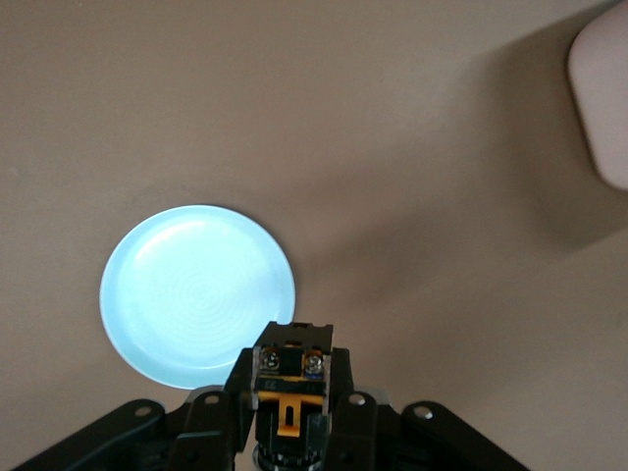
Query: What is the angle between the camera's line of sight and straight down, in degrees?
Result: about 10 deg
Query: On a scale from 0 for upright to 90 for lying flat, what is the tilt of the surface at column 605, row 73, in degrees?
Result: about 9 deg
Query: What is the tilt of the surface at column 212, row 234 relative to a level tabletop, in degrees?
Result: about 5 deg
